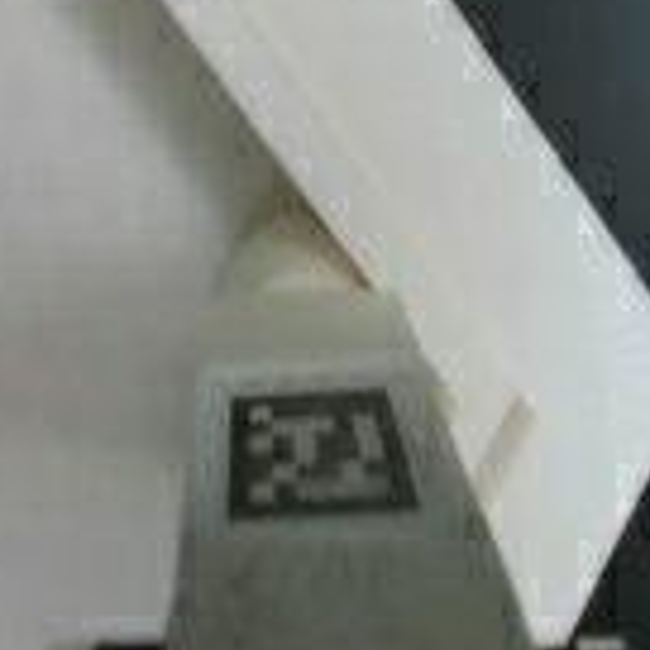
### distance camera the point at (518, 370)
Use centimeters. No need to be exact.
12 cm

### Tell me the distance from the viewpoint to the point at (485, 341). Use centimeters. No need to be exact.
12 cm

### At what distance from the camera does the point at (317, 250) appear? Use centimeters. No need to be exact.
13 cm

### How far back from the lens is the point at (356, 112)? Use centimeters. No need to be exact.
11 cm

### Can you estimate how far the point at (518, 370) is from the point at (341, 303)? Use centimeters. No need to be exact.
3 cm

